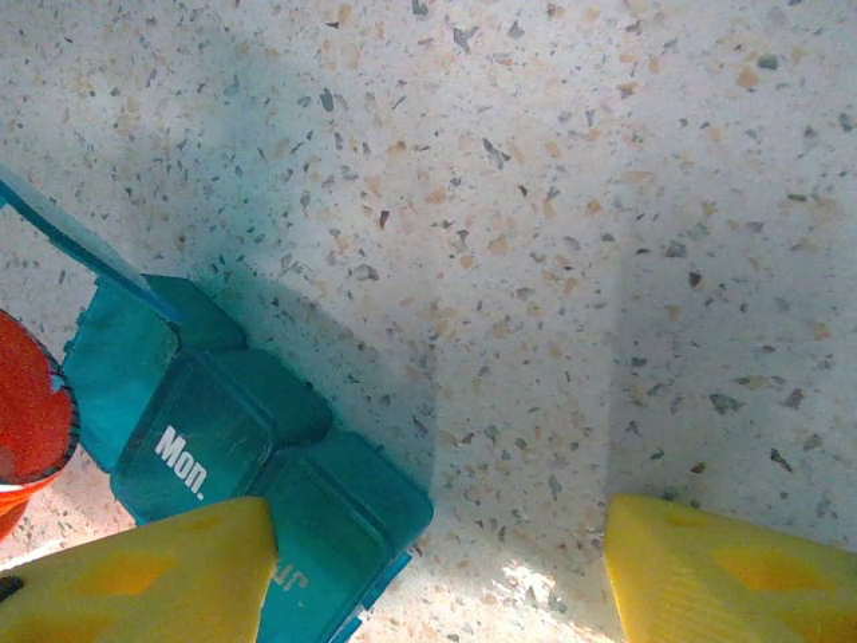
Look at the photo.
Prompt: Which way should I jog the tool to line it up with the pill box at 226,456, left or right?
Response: left

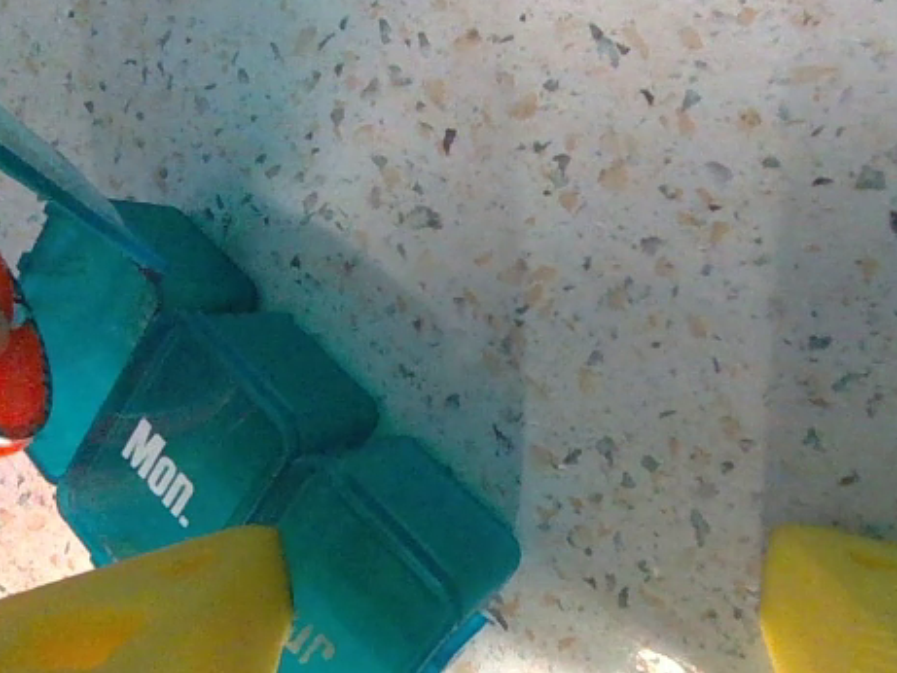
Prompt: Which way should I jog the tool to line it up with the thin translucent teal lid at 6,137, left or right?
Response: left

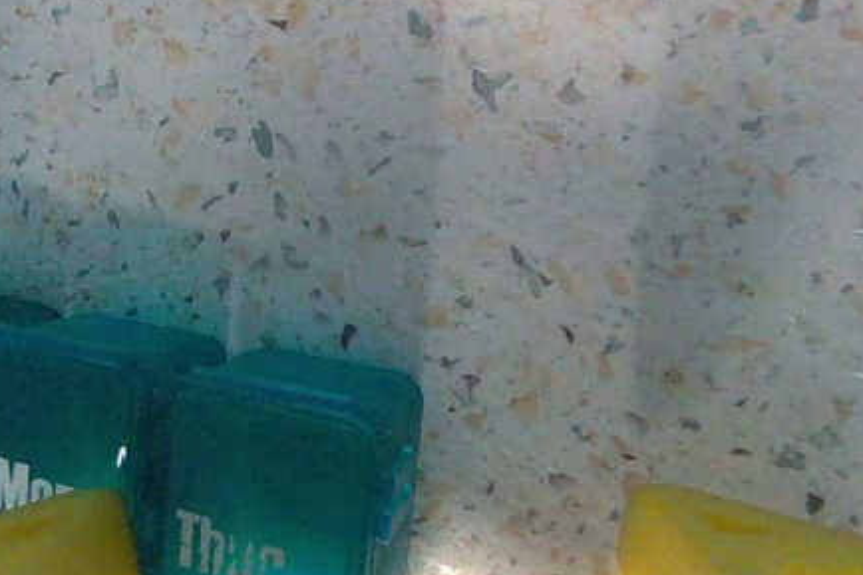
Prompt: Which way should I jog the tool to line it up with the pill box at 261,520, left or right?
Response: left

